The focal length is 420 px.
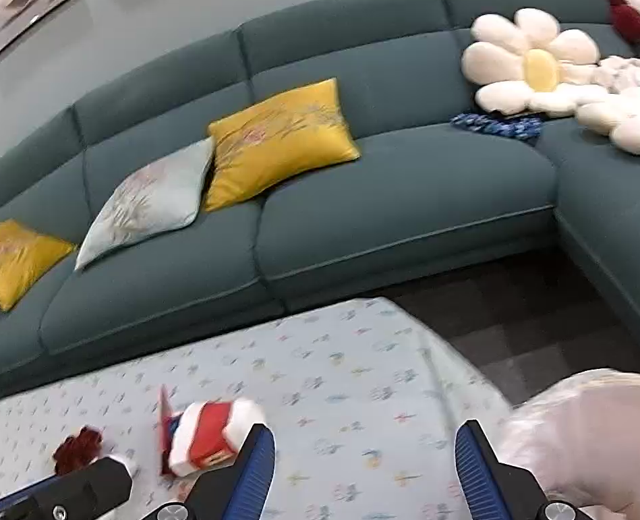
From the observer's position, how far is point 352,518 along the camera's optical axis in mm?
284

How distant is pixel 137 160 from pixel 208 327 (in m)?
0.769

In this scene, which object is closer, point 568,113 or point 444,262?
point 444,262

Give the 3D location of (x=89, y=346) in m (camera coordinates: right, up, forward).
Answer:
(-0.620, -0.202, 0.979)

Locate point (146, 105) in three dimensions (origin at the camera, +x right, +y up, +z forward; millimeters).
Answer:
(-642, 587, 1385)

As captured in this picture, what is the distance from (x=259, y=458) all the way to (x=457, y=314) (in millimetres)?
1049

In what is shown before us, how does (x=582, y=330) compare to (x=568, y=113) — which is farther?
(x=568, y=113)

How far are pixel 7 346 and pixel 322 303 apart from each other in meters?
0.992

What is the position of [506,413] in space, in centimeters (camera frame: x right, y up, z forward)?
(25.3, -20.3, 50.0)

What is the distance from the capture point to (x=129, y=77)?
136.8 centimetres

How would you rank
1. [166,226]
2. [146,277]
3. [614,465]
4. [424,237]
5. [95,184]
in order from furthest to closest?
1. [95,184]
2. [166,226]
3. [146,277]
4. [424,237]
5. [614,465]

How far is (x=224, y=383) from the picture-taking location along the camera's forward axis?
0.471 m

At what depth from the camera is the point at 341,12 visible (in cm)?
126.7

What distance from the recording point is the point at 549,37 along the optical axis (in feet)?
3.700

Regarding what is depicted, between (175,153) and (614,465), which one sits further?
(175,153)

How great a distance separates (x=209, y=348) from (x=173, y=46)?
4.424 ft

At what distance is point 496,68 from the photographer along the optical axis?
3.791 ft

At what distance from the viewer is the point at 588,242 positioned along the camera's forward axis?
686 millimetres

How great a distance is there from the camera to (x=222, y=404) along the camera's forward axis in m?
0.402

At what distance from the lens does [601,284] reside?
0.673 meters

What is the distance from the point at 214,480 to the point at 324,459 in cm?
28.5

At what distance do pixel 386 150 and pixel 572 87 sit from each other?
0.699 m

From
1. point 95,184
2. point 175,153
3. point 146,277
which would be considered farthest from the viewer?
point 95,184
